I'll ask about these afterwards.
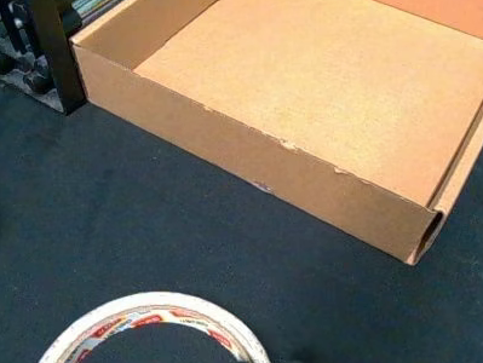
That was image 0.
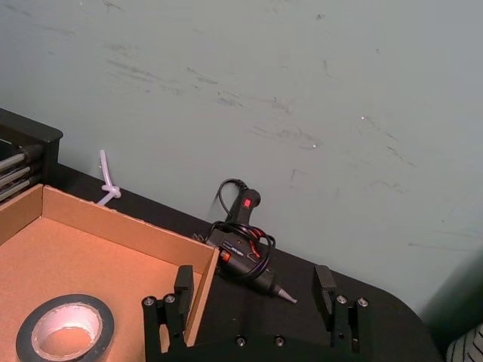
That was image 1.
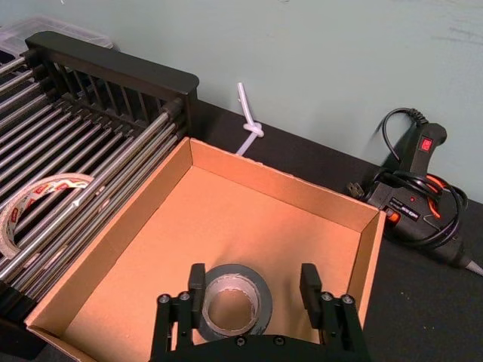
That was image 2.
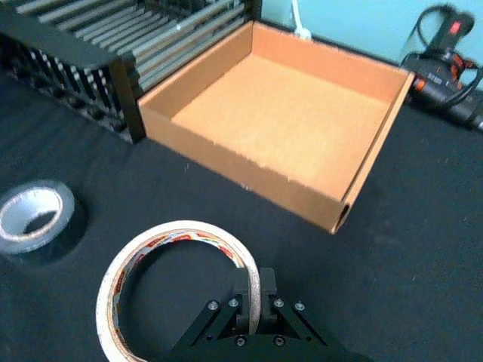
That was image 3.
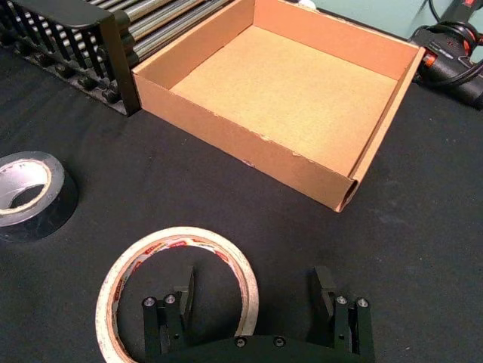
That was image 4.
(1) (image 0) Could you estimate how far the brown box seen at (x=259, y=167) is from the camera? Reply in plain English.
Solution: The depth is 9.0 in.
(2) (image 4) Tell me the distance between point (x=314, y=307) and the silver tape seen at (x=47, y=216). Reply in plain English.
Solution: Roughly 7.1 in in a straight line.
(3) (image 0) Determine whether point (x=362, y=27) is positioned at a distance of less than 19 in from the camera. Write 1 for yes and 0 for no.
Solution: 1
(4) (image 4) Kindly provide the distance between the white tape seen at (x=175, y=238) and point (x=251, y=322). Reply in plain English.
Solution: Close to 2.8 in.
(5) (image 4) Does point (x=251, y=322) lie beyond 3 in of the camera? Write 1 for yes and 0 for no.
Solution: 1
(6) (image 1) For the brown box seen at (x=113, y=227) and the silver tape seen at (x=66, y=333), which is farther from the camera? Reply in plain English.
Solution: My answer is the brown box.
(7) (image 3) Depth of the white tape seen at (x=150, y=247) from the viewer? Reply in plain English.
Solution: The depth is 7.5 in.
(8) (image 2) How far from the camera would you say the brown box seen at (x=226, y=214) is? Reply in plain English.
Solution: Approximately 11.5 in.
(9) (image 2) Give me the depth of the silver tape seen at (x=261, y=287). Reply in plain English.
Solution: 8.7 in from the camera.
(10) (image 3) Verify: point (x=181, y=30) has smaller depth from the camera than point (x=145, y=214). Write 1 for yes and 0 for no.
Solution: 0
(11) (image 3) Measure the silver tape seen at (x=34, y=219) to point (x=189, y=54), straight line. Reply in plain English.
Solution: I get 8.1 in.
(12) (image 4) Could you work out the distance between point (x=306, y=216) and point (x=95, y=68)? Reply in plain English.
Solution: It's about 8.7 in.
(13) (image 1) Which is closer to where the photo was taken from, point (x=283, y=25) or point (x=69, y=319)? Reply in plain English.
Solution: Point (x=69, y=319) is in front.
